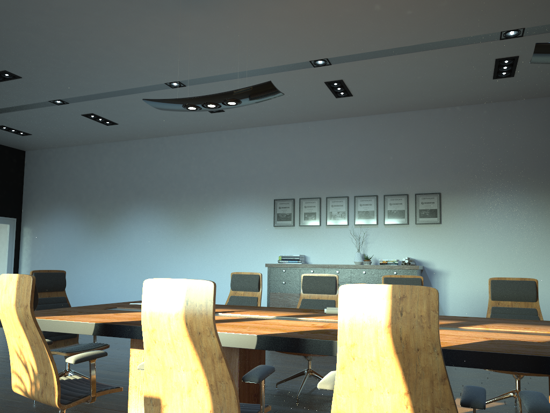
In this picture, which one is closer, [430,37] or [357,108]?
[430,37]

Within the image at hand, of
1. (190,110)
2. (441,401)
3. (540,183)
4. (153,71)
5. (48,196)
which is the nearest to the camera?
(441,401)

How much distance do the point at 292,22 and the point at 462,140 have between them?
12.1ft

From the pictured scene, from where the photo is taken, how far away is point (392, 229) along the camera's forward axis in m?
7.62

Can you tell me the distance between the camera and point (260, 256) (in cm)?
843

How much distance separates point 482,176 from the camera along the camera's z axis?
23.6 feet

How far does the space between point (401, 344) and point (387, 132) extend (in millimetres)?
6388

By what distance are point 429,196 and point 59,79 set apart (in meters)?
5.66

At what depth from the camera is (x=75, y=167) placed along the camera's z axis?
1022 centimetres

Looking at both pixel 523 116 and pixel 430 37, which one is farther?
pixel 523 116

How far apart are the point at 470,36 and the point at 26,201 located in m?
9.57

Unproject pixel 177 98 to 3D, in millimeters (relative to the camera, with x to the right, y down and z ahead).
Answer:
(-806, -1072, 3934)

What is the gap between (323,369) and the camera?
555cm

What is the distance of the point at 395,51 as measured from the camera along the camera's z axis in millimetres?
5569

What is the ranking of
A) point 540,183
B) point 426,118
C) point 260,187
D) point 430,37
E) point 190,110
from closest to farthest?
point 190,110 → point 430,37 → point 540,183 → point 426,118 → point 260,187

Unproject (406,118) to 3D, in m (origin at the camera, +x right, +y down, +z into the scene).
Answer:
(2.12, -1.78, 7.68)

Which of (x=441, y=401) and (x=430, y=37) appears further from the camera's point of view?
(x=430, y=37)

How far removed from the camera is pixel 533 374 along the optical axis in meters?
3.61

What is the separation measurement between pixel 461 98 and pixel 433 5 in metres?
2.77

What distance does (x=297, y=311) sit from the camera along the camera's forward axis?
417 cm

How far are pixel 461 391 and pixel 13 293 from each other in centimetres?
402

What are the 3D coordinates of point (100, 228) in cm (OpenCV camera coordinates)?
(-361, 1, 983)

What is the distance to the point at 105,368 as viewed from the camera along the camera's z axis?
5424mm
